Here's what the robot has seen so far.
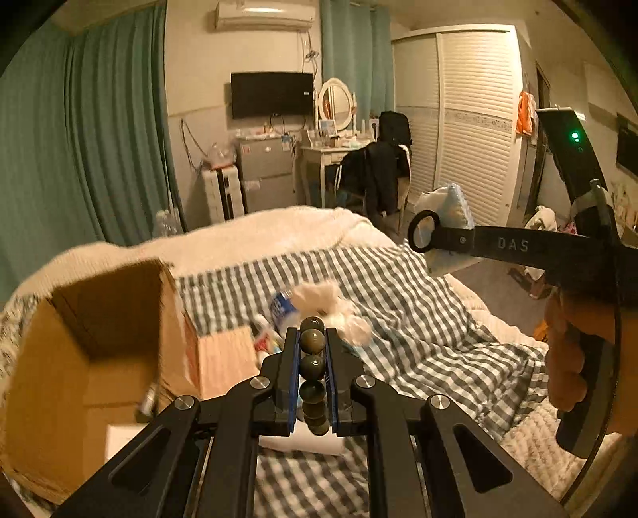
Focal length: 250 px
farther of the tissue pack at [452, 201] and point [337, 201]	point [337, 201]
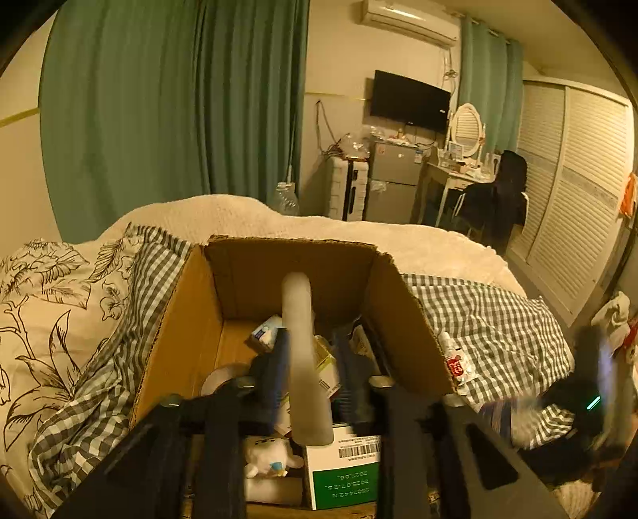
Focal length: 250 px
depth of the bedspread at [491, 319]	37.9 centimetres
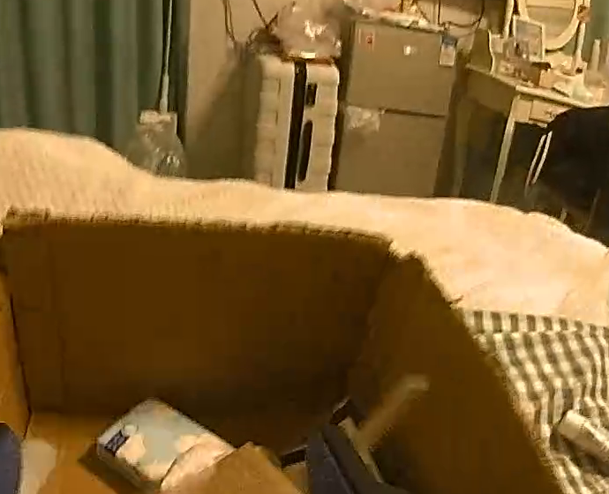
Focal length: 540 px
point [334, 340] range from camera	30.1 centimetres
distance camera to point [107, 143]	211.8 centimetres
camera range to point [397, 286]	28.3 centimetres
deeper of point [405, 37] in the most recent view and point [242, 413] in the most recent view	point [405, 37] in the most recent view
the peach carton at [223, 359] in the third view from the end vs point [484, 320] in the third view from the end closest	the peach carton at [223, 359] in the third view from the end
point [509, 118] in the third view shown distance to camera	186.2 centimetres
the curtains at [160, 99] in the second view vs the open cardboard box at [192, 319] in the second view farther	the curtains
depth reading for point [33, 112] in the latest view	199.5 centimetres
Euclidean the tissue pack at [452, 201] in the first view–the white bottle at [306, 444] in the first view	26.4 centimetres
